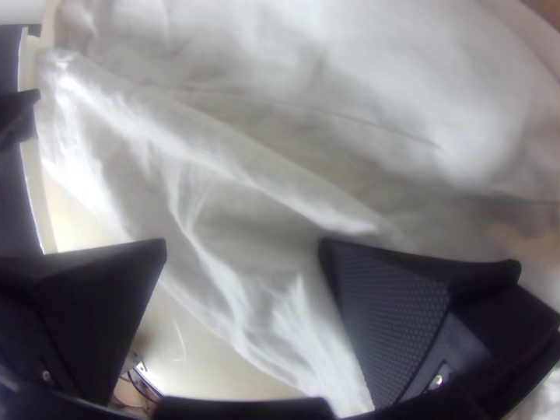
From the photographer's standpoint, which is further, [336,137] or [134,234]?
[134,234]

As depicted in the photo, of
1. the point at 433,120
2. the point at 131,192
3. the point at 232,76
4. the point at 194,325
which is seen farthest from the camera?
the point at 194,325

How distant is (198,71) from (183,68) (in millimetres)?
10

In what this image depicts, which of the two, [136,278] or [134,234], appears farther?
[134,234]

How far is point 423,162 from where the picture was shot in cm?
8.3

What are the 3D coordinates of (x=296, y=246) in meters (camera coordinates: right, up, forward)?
(0.007, -0.015, 0.105)

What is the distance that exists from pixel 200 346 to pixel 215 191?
146 millimetres

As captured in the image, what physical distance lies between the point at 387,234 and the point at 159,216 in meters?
0.114

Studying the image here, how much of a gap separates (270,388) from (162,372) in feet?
0.631

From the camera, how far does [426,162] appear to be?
0.269 ft

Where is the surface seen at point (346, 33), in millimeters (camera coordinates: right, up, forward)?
(26, 62, 78)

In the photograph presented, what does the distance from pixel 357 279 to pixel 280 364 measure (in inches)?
3.06

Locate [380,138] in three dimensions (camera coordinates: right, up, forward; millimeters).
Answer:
(36, 24, 87)

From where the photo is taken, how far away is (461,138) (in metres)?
0.073

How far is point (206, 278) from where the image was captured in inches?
5.17

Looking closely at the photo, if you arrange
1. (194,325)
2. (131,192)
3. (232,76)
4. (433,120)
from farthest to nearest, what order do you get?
(194,325), (131,192), (232,76), (433,120)

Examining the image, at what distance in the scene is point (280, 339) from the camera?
11.9 cm

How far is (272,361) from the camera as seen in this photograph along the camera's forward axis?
128 mm

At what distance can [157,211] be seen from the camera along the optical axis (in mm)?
137

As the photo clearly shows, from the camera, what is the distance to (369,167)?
0.303 feet

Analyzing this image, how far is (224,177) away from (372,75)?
70 millimetres

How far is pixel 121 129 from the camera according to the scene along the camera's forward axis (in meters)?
0.129

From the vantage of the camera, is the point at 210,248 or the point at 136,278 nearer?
the point at 136,278
